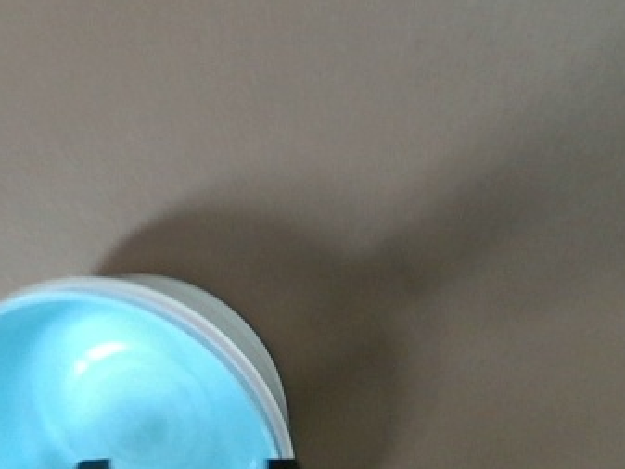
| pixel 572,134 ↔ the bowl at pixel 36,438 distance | 19cm |
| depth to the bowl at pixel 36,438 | 22cm |
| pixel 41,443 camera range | 23cm |
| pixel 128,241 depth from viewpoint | 24cm |
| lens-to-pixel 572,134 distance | 22cm |
